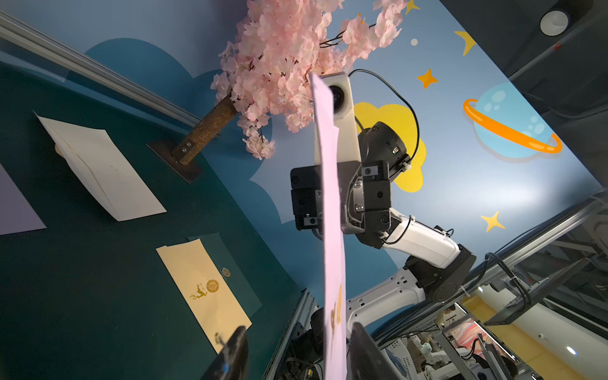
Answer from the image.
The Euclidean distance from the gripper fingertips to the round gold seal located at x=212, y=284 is 40.9 cm.
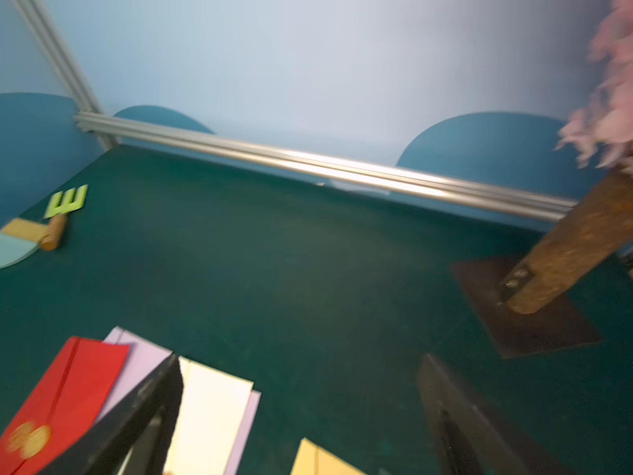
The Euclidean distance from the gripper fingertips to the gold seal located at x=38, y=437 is 43.8 cm.
